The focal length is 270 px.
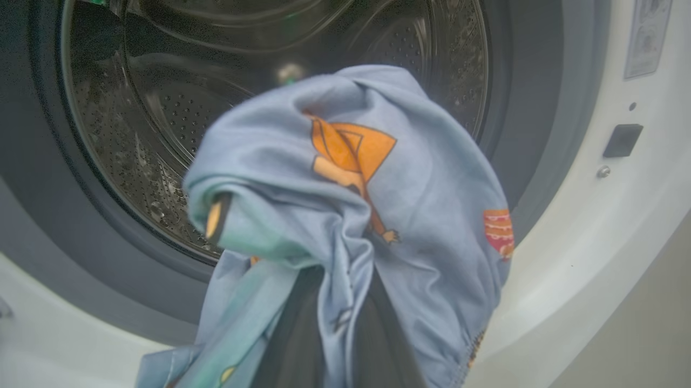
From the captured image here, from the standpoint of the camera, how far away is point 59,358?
0.144m

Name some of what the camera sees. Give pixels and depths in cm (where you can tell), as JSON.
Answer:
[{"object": "clothes", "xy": [356, 215]}, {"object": "drum", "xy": [162, 97]}, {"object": "grey seal", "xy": [540, 134], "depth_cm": 15.0}]

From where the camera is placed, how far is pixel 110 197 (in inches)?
7.72

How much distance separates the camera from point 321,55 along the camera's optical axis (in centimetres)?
38.9

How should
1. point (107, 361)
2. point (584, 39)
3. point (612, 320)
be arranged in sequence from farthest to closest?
point (612, 320), point (107, 361), point (584, 39)

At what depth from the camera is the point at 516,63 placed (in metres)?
0.151

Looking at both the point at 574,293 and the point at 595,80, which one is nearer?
the point at 595,80

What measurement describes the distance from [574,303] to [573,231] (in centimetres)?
6.7

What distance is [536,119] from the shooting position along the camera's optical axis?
0.149m

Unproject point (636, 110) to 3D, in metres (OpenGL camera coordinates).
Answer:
(0.159, 0.043, -0.134)

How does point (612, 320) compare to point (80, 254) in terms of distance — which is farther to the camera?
point (612, 320)

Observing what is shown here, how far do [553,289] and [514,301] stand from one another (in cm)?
3.1

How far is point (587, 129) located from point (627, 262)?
0.402 ft

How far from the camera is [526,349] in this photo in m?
0.213

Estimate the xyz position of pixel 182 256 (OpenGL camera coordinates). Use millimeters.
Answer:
(-144, -61, -234)

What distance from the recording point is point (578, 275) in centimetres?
19.3

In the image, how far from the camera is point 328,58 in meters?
0.391

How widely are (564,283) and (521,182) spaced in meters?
0.099
